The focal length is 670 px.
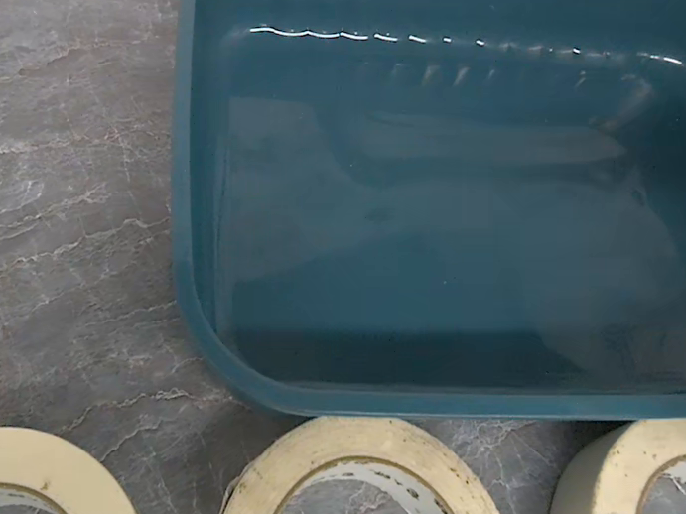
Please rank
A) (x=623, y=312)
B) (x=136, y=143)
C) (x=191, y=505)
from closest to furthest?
(x=191, y=505) → (x=136, y=143) → (x=623, y=312)

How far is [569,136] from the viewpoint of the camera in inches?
16.11

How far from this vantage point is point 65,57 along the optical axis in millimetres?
355

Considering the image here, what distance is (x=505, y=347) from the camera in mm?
342

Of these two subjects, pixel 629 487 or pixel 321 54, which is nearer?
pixel 629 487

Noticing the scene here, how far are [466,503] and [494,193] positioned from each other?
164 mm

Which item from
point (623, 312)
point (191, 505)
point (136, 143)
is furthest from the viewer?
point (623, 312)

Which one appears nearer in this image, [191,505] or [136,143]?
[191,505]

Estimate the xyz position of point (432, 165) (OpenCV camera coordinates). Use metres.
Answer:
(0.048, -0.050, 0.377)

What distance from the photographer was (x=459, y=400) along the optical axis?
0.250 metres

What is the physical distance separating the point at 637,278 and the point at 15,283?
31.7 centimetres

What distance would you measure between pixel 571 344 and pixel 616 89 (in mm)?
174

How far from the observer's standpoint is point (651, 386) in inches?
13.80

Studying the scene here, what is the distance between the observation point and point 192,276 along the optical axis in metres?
0.242

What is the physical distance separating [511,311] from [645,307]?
0.074m

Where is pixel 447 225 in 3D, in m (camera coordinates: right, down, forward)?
(0.053, -0.018, 0.363)

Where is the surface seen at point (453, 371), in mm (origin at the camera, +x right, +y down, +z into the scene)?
(49, 48, 330)

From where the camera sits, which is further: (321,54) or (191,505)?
(321,54)

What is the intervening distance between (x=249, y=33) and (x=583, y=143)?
206 mm

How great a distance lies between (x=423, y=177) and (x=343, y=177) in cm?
4.5

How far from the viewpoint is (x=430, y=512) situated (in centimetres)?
28.4

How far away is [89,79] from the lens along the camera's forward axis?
1.156 feet

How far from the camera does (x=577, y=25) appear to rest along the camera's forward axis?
43.1cm
